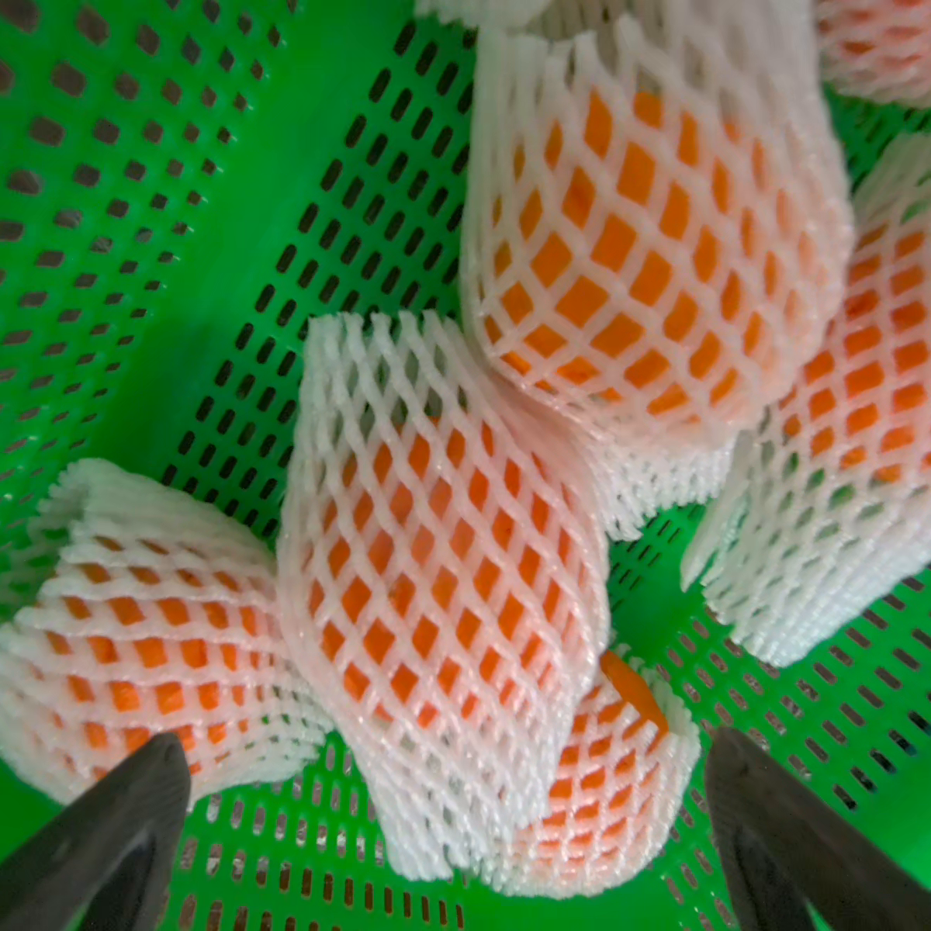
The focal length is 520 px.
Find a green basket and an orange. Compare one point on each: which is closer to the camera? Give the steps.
Green basket: at (39, 211), depth ≈ 7.7 cm
Orange: at (655, 385), depth ≈ 10.0 cm
Comparison: 7.7 < 10.0
Closer to the camera: green basket
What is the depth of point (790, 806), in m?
0.073
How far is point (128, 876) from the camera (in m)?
0.082
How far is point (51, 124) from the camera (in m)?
0.070
